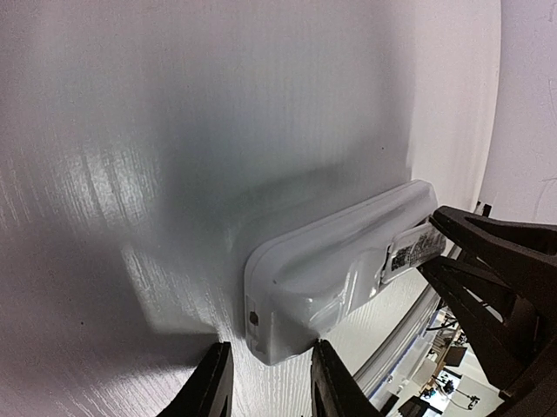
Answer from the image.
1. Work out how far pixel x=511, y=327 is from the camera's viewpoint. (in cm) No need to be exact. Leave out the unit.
9
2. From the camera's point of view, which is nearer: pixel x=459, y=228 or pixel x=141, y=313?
pixel x=141, y=313
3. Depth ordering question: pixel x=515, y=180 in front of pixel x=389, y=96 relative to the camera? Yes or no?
No.
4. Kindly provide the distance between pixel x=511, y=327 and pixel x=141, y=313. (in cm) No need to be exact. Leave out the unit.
14
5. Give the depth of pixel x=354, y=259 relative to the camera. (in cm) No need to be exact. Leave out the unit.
10
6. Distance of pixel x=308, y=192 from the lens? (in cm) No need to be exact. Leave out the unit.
10
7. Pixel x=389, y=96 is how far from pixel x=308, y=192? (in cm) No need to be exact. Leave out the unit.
6
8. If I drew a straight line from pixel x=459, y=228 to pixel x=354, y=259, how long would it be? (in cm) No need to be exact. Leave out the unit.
6
